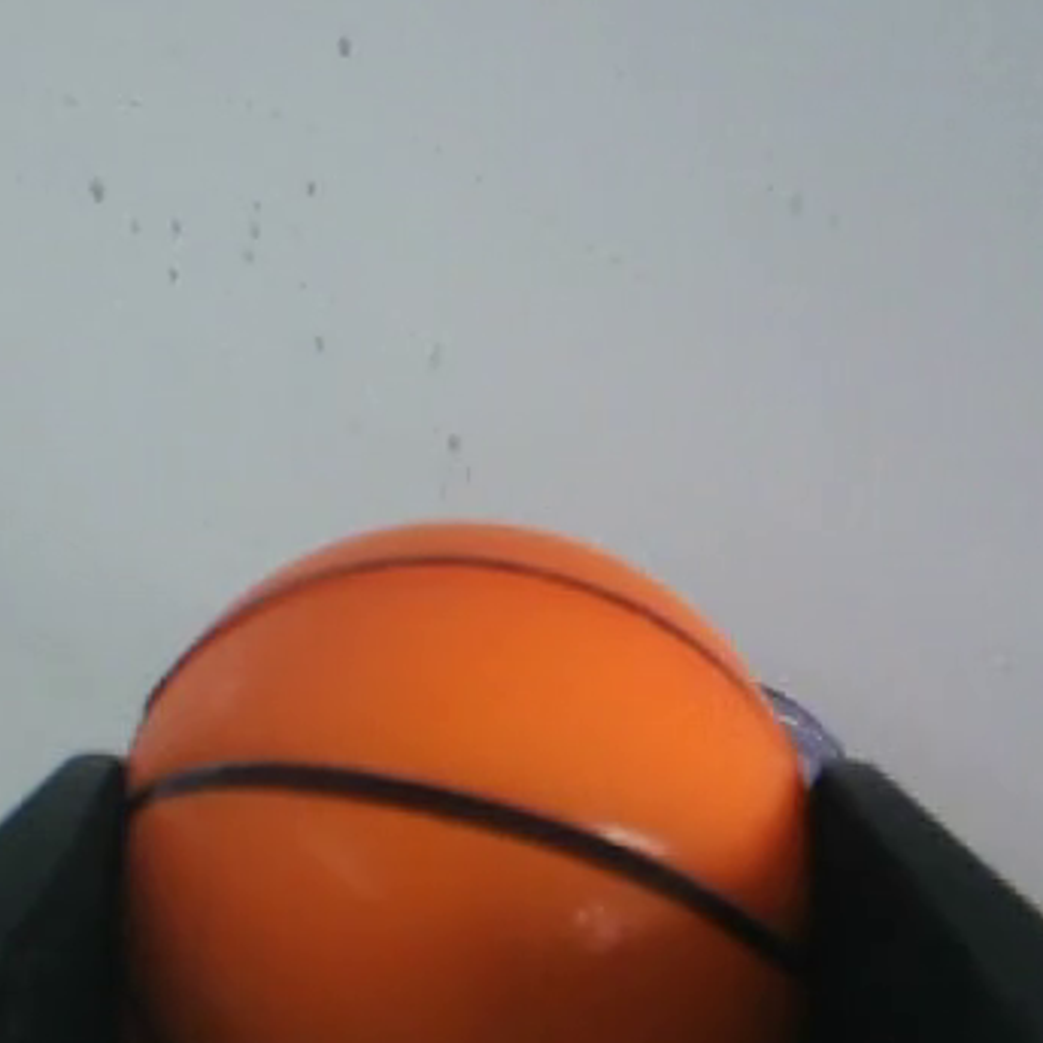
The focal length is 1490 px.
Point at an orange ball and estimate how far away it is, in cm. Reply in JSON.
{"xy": [465, 862], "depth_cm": 9.5}
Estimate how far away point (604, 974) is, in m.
0.096
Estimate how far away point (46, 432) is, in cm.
30.7
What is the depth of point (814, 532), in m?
0.198
